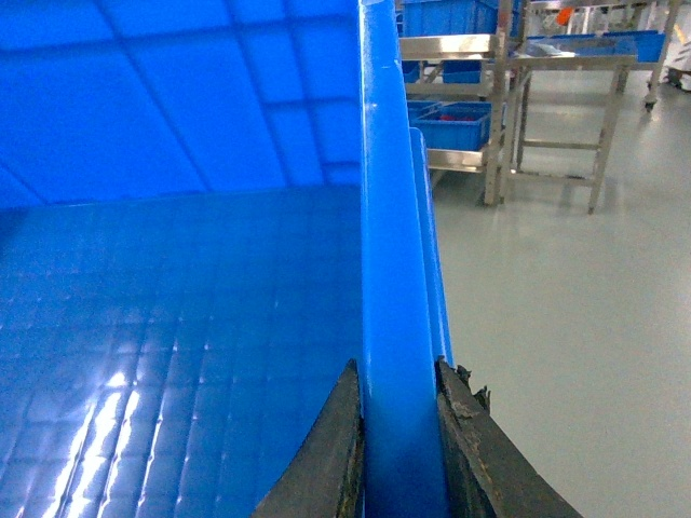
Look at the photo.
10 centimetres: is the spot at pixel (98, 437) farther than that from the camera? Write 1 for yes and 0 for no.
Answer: 1
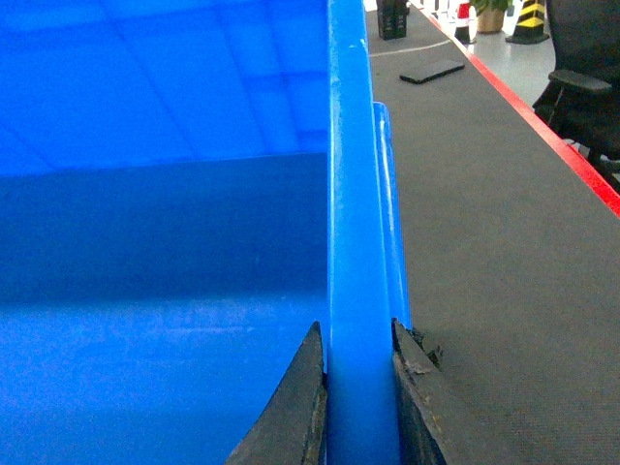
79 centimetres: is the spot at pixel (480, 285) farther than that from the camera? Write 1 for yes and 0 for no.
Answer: 0
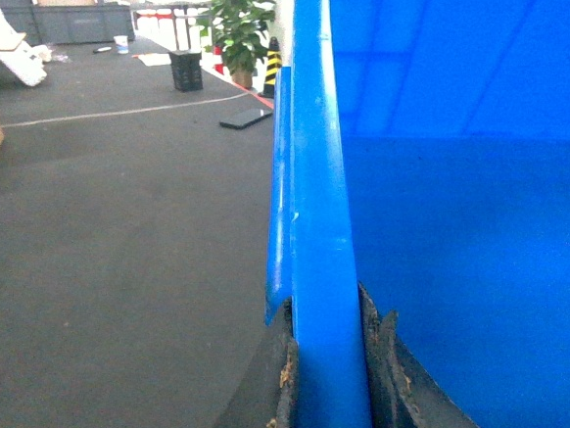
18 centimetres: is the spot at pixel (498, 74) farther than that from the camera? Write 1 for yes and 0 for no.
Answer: 1
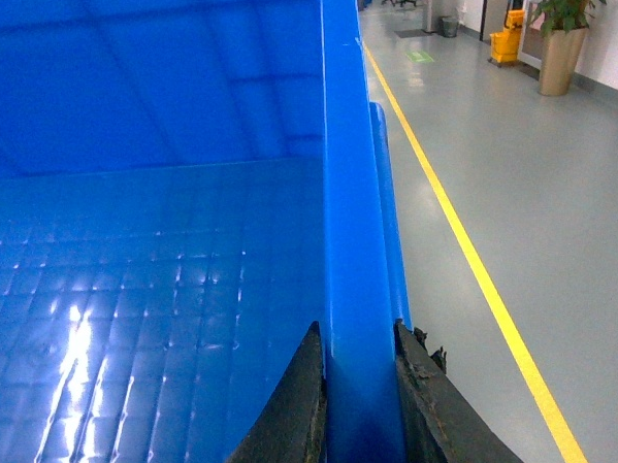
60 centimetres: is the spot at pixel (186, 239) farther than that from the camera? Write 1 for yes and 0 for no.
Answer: 0
